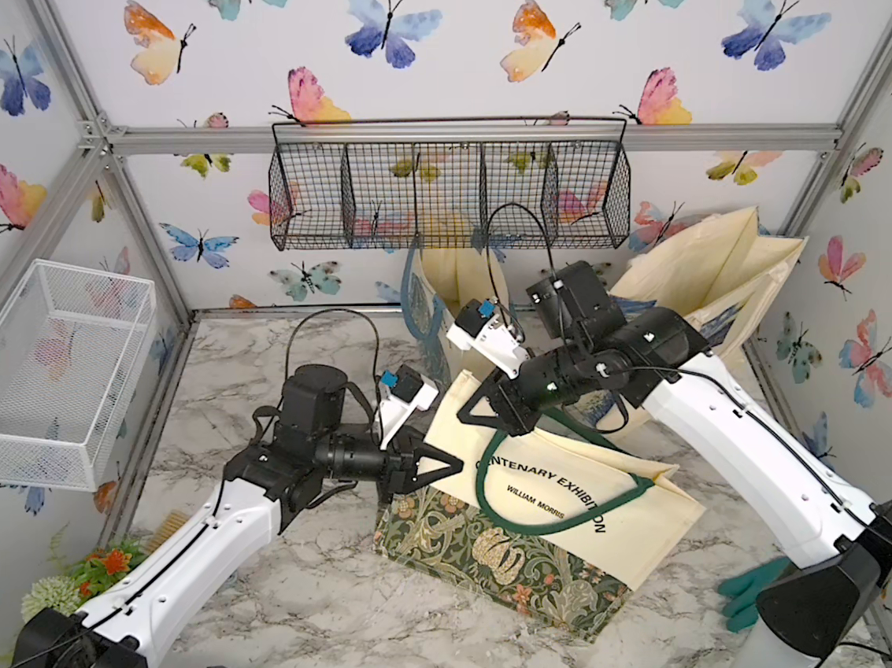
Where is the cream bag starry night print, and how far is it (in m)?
(724, 261), 1.072 m
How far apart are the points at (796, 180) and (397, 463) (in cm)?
88.8
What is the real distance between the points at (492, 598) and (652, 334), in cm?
40.5
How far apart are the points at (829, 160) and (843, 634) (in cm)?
82.8
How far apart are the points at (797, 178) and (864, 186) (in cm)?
11.2
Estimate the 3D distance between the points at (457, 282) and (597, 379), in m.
0.676
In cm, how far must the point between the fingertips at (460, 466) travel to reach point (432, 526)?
8.2
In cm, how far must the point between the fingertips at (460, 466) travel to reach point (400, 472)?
9.5
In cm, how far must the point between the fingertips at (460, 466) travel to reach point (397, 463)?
10.3
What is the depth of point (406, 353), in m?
1.179
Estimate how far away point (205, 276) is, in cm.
118.2
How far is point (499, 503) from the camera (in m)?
0.748
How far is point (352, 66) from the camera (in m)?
0.891
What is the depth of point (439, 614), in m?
0.855
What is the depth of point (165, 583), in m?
0.465
